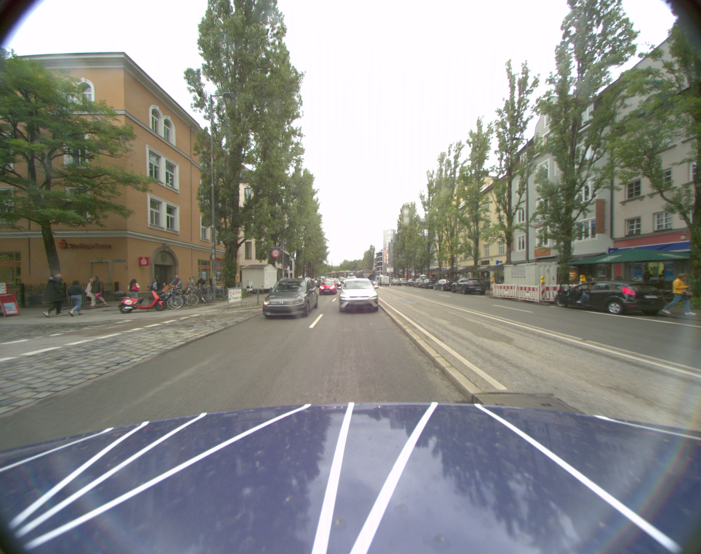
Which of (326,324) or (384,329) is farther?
(326,324)

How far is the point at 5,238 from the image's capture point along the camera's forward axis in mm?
17464

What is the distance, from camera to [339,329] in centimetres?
818

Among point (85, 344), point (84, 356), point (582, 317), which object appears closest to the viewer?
point (84, 356)

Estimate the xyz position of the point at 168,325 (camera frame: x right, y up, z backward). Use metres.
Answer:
(-6.64, -1.66, -8.90)

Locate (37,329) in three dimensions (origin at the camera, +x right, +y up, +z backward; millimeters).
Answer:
(-11267, -1785, -8818)

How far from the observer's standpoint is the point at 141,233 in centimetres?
1831

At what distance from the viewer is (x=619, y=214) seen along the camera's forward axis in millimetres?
20710

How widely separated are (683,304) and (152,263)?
100 feet

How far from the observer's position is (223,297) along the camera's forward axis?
17.3m

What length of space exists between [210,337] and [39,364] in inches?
126

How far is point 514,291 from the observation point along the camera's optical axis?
17.0 m

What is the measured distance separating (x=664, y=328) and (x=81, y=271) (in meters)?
31.0

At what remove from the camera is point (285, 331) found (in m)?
8.03

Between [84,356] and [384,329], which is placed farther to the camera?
[384,329]

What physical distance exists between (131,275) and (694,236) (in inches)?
1279

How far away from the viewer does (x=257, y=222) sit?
60.0ft

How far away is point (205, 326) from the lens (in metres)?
8.86

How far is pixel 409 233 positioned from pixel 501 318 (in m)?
56.5

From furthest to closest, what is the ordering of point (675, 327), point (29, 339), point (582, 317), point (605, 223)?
point (605, 223), point (582, 317), point (675, 327), point (29, 339)

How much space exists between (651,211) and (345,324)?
1009 inches

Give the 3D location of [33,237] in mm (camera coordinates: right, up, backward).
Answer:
(-22293, 2986, -17264)

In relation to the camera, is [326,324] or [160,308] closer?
[326,324]
